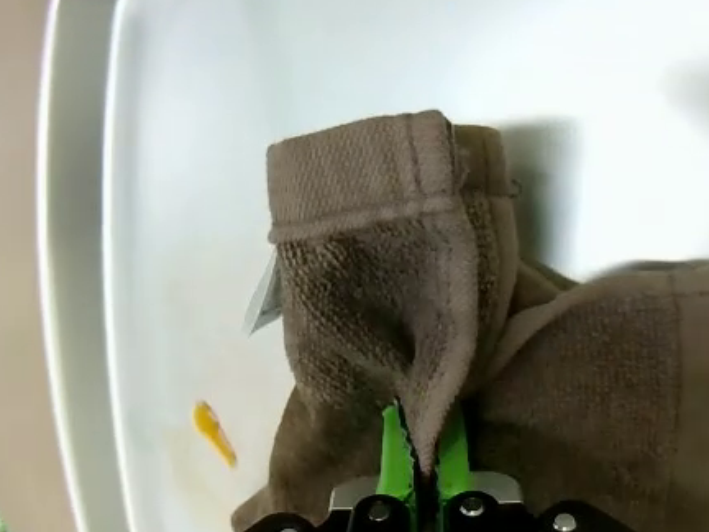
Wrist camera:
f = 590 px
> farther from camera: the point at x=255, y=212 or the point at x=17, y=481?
the point at x=17, y=481
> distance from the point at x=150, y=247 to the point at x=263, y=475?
10.0 centimeters
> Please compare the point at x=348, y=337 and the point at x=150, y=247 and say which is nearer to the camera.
the point at x=348, y=337
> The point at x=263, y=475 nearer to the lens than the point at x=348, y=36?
no
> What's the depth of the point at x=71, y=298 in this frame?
24.5 centimeters
